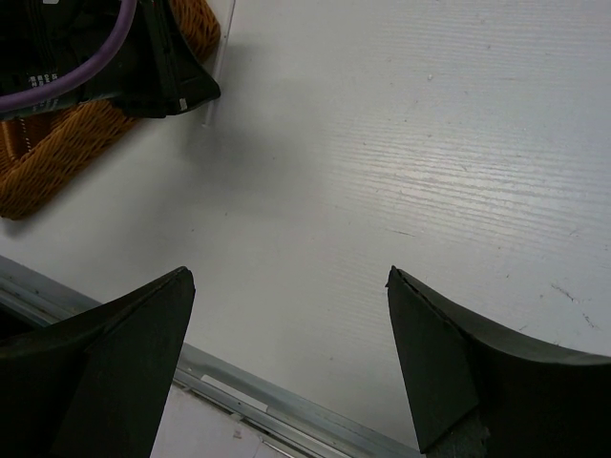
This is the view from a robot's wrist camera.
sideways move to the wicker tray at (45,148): left: 27.2 centimeters
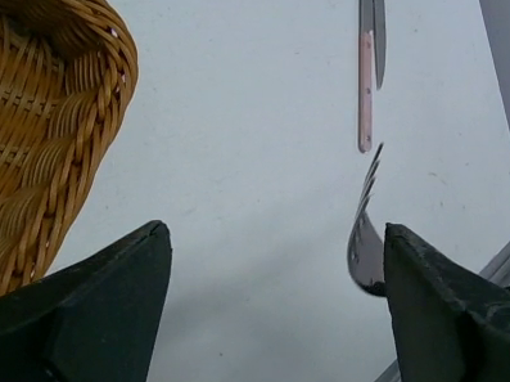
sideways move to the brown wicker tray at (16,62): left: 14.0 centimeters
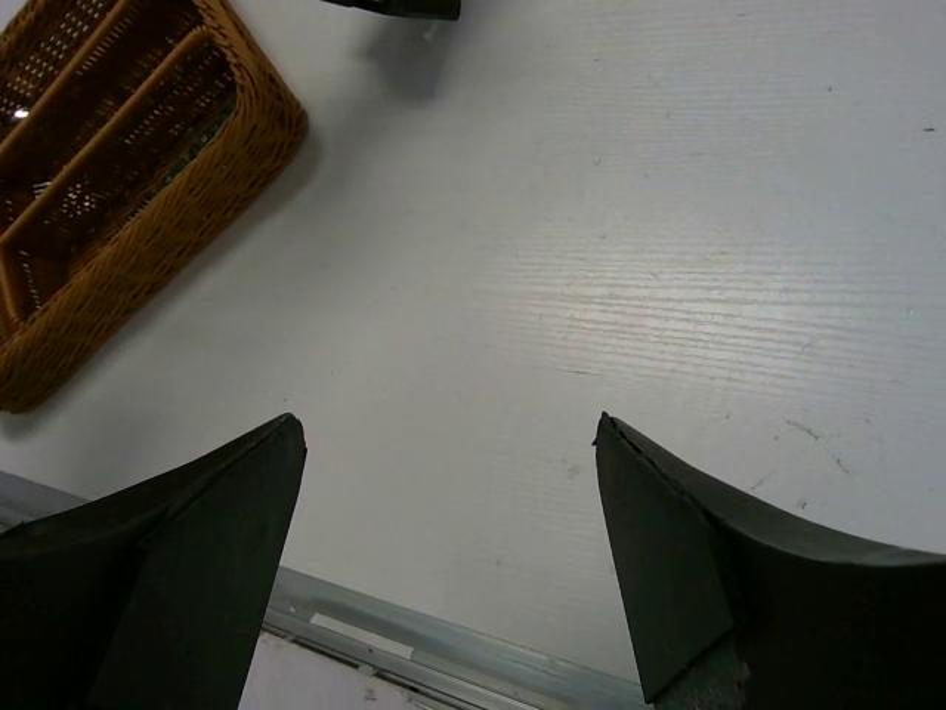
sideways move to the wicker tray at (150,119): left: 25.1 centimeters
